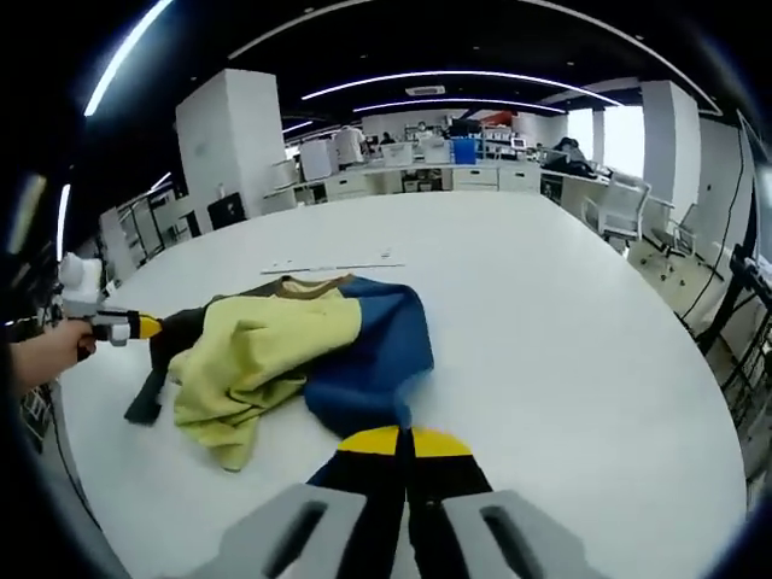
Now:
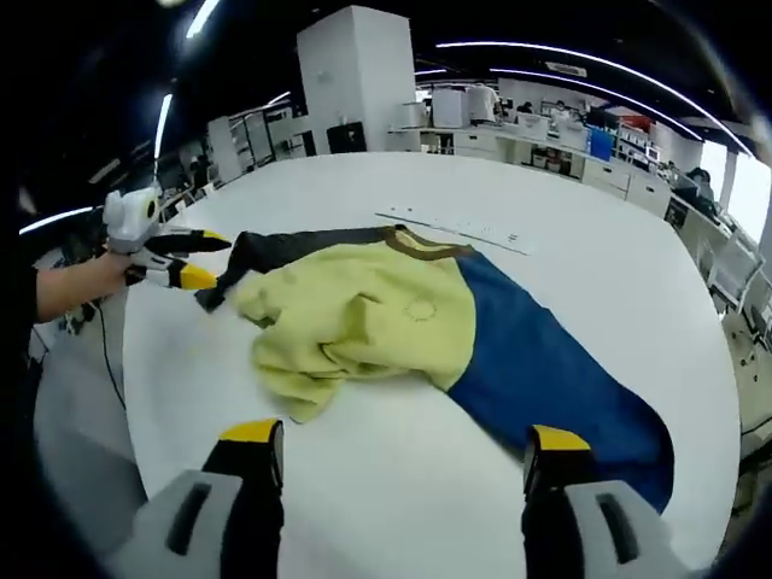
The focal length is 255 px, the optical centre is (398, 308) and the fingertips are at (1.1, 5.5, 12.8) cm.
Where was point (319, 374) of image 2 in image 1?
[236, 418]
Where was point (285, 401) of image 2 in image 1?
[215, 454]
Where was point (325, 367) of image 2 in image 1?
[235, 408]
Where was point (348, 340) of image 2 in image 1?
[249, 378]
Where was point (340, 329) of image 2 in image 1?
[240, 369]
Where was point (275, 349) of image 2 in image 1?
[192, 404]
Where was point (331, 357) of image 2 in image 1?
[239, 398]
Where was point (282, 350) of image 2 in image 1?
[197, 402]
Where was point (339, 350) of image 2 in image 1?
[244, 389]
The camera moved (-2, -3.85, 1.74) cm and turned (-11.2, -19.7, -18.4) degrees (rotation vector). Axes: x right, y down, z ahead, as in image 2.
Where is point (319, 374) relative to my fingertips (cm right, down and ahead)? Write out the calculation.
In image 1: (236, 418)
Lens distortion: too large to triangulate
Estimated depth ~ 20.2 cm
Right of the camera ~ -6.7 cm
Down from the camera ~ 5.6 cm
From the fingertips = (right, down, depth) - fingertips = (-6.7, 5.6, 20.2) - (1.1, 5.5, 12.8) = (-7.8, 0.1, 7.4) cm
Between the fingers? no
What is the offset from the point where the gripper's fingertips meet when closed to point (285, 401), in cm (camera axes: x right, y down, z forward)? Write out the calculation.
In image 1: (215, 454)
Lens distortion: too large to triangulate
Estimated depth ~ 20.1 cm
Right of the camera ~ -10.2 cm
Down from the camera ~ 8.2 cm
From the fingertips = (right, down, depth) - fingertips = (-10.2, 8.2, 20.1) - (1.1, 5.5, 12.8) = (-11.3, 2.7, 7.3) cm
Between the fingers? no
